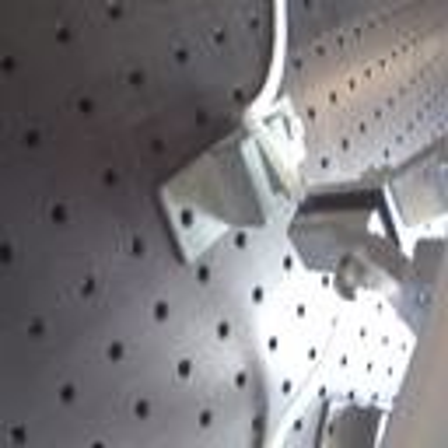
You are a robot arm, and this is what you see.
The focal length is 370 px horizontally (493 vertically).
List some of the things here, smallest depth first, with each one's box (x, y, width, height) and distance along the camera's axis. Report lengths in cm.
gray metal bracket: [158, 98, 146, 164], 16.4 cm
silver metal block: [318, 402, 70, 46], 23.2 cm

